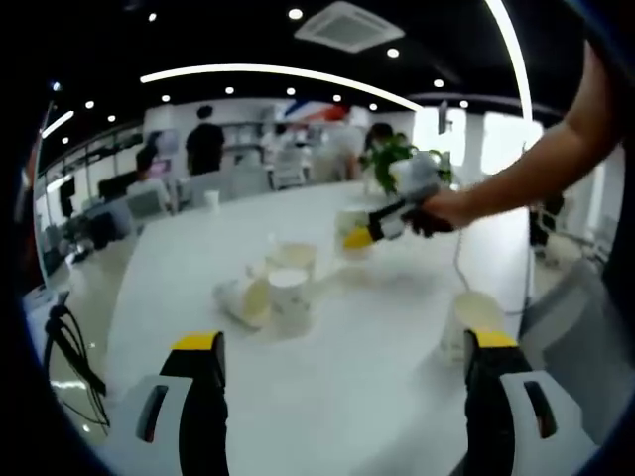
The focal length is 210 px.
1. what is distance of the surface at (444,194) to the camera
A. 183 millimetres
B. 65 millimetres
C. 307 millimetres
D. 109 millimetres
C.
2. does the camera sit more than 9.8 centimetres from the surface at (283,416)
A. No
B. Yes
B.
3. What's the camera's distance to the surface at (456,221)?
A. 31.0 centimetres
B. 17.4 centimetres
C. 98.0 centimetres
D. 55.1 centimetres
A.
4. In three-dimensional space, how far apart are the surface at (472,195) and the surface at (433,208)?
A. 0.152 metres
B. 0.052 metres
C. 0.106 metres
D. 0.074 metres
D.
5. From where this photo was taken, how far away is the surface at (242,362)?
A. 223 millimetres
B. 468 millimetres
A.
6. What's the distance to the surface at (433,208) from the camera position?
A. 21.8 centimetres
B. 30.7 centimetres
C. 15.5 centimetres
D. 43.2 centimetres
B.
